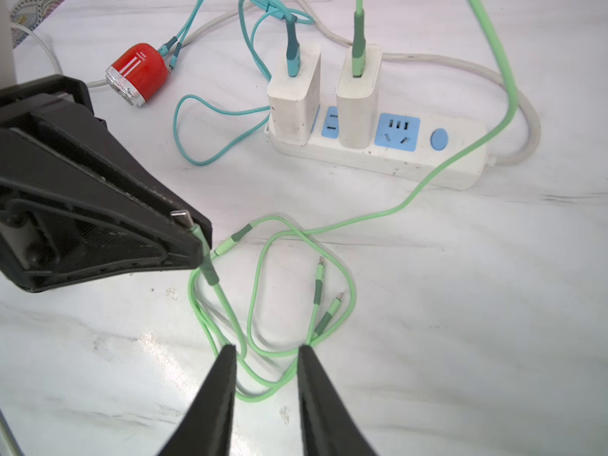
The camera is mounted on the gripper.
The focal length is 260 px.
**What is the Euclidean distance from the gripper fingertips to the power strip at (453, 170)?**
21.1cm away.

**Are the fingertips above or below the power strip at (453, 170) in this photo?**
In the photo, the fingertips are below the power strip at (453, 170).

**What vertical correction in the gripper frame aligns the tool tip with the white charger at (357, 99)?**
It's 7.7cm up in the gripper's frame.

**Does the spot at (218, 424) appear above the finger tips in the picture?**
No.

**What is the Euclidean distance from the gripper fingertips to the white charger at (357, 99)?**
17.0cm away.

